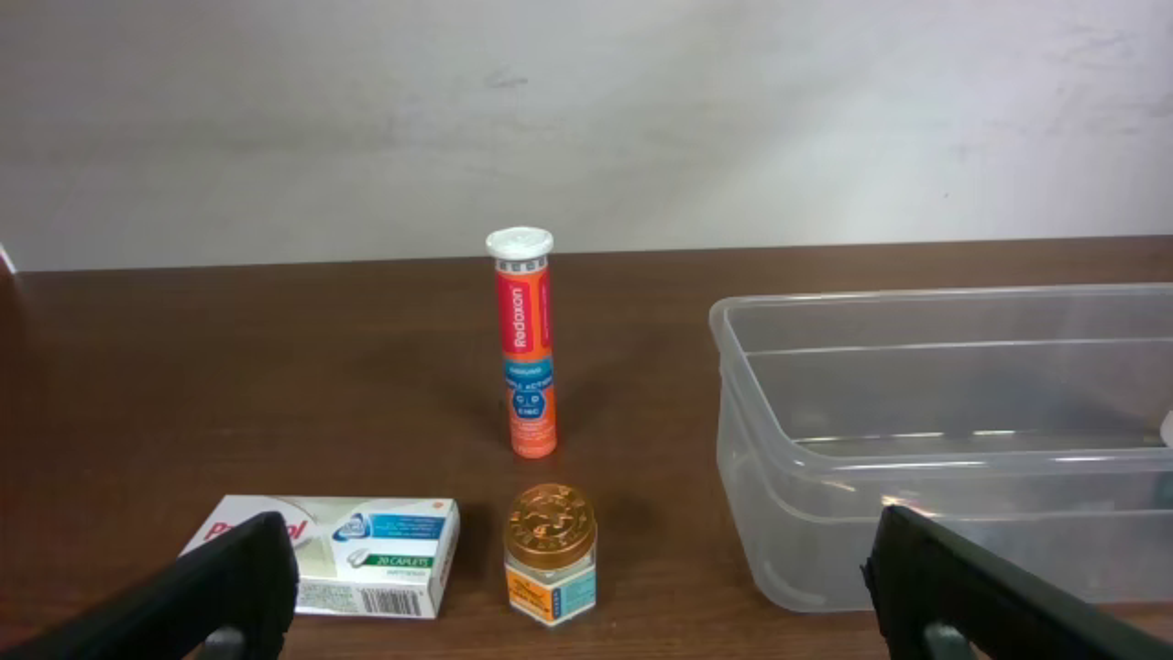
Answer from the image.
In a horizontally flipped, selfie-style version of this photo, is the white Panadol box near (372, 543) on the left or right? Right.
Nudging the white Panadol box near (372, 543) so it sits nearer the image's vertical centre line means moving it which way, left or right? Right.
